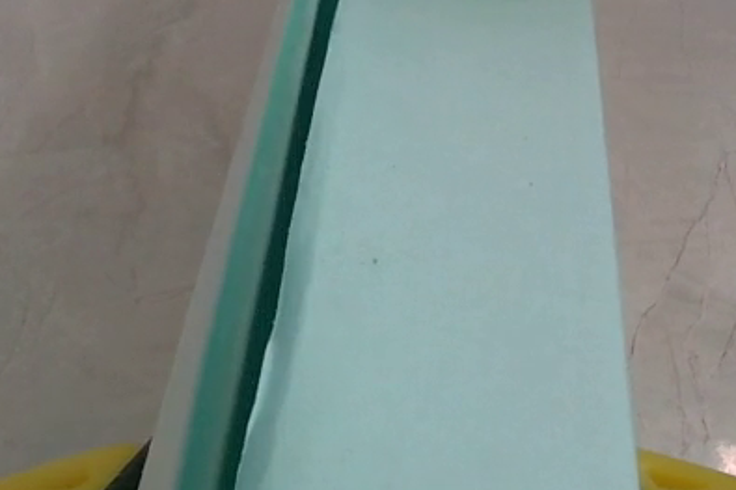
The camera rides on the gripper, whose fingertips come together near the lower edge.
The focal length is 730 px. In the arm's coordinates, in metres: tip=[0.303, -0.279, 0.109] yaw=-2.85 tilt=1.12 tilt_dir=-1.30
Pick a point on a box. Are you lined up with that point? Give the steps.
Box: pixel (429, 319)
Going straight down, the gripper lands at: (368, 484)
Error right in the image: about 0.005 m
Error up in the image: about 0.005 m
Image right, in the arm's axes = (cos(yaw), sin(yaw)) = (cos(-2.85), sin(-2.85)) = (-0.958, -0.287)
Image up, in the arm's axes = (-sin(yaw), cos(yaw)) = (0.287, -0.958)
Move = error right * image right + error up * image up = 0.005 * (-0.958, -0.287) + 0.005 * (0.287, -0.958) = (-0.003, -0.006) m
New position = tip + move = (0.303, -0.279) + (-0.003, -0.006) = (0.300, -0.285) m
Length of the move = sqrt((-0.003)^2 + (-0.006)^2) = 0.007 m
Lined up (within 0.02 m)? 0.007 < 0.02, so yes
